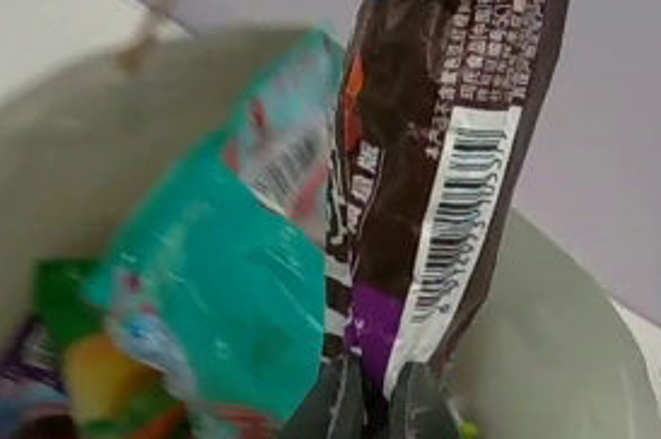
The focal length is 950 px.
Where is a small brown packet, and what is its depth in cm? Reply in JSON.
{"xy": [459, 25], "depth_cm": 12.3}
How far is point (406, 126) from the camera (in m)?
0.13
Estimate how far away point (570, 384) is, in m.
0.33
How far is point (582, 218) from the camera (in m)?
0.60
